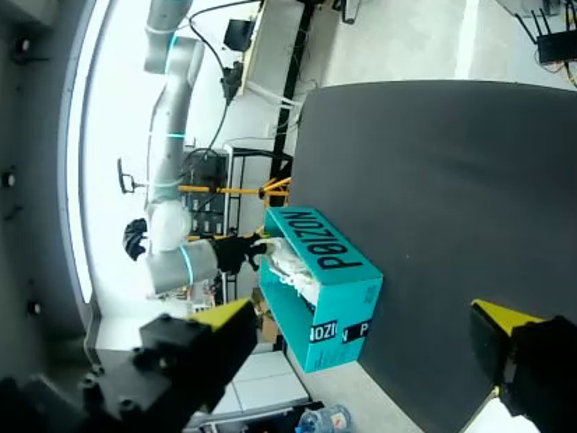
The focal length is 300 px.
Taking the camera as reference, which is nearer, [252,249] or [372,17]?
[252,249]

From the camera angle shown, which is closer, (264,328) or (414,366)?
(414,366)

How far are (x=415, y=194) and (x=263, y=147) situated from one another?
3.011 meters

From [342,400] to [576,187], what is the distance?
8.563 feet

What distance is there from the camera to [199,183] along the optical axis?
287.7cm

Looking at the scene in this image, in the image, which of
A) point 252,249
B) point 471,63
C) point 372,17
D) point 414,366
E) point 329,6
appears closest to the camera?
point 414,366

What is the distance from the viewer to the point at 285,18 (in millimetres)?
2900

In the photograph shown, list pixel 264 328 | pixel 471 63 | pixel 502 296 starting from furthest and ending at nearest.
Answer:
1. pixel 264 328
2. pixel 471 63
3. pixel 502 296

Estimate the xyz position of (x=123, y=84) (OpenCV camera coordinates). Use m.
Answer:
(-1.844, -1.319, 2.552)

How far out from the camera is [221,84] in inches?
108.06

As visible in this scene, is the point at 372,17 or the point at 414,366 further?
the point at 372,17

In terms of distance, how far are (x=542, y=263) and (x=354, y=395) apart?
2.284 m

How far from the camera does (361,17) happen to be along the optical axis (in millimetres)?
1997

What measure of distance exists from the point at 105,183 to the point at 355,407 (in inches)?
130.21

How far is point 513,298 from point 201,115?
316.6cm

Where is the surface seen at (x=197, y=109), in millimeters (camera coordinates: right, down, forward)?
(-1020, -1106, 2917)

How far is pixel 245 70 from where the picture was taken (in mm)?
2518

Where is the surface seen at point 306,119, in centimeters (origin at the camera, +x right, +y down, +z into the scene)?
(5.8, -35.2, 103.0)

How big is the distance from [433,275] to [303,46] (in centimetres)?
337.1

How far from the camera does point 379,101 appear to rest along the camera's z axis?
2.076 ft

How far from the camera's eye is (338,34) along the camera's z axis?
2.337m

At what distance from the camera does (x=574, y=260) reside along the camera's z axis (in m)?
0.234

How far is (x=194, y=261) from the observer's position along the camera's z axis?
0.666 metres
